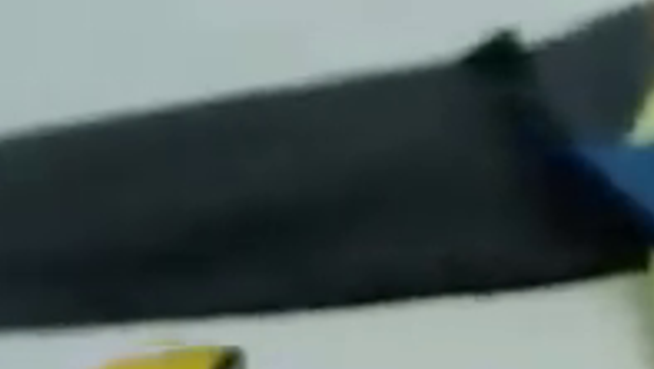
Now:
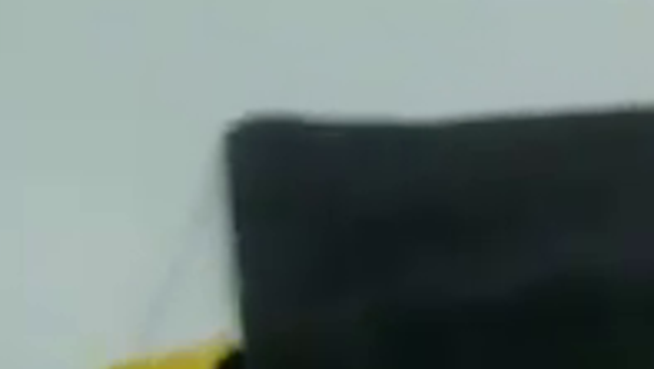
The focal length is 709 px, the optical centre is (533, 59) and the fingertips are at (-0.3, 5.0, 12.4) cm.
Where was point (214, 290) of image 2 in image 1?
out of view
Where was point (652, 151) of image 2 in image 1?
[171, 142]
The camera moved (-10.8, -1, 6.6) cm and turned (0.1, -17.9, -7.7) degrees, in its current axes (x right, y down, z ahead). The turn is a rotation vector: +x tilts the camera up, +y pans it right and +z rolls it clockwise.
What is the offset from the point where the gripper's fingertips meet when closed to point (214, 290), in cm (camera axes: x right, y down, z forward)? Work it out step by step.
Match in image 1: out of view, so can't triangulate
Depth by eye ≈ 14.9 cm
Right of the camera ≈ -7.6 cm
Down from the camera ≈ 5.5 cm
Offset = (right, down, depth) - fingertips = (-7.6, 5.5, 14.9) - (-0.3, 5.0, 12.4) = (-7.3, 0.5, 2.5) cm
Between the fingers? no
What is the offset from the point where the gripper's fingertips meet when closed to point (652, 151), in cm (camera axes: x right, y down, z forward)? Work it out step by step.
Match in image 1: (171, 142)
Lens distortion: too large to triangulate
Depth by eye ≈ 22.2 cm
Right of the camera = (x - centre x) * depth / focal length = (652 - 533) * 22.2 / 709 = 3.7 cm
Down from the camera = (y - centre y) * depth / focal length = (151 - 59) * 22.2 / 709 = 2.9 cm
Offset = (right, down, depth) - fingertips = (3.7, 2.9, 22.2) - (-0.3, 5.0, 12.4) = (4.0, -2.1, 9.8) cm
Between the fingers? no
